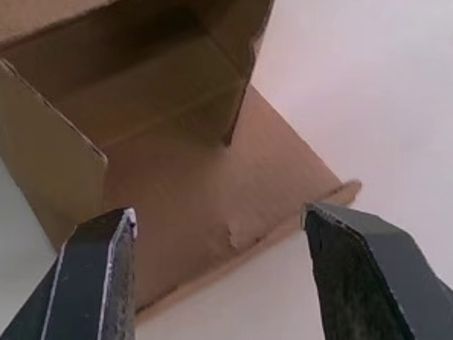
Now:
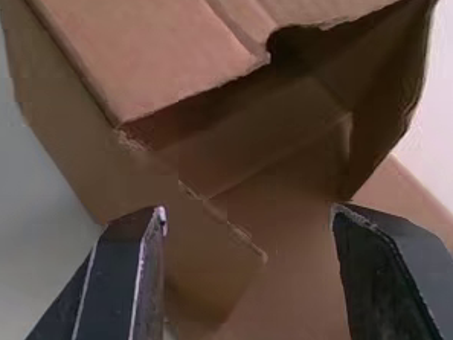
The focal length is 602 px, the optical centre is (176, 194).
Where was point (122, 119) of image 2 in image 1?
out of view
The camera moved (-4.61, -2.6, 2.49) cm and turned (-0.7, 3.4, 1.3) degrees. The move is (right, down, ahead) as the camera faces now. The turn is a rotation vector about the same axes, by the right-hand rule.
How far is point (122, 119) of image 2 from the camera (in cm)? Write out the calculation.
Same point in image 1: out of view, so can't triangulate
Depth by eye ≈ 12.5 cm
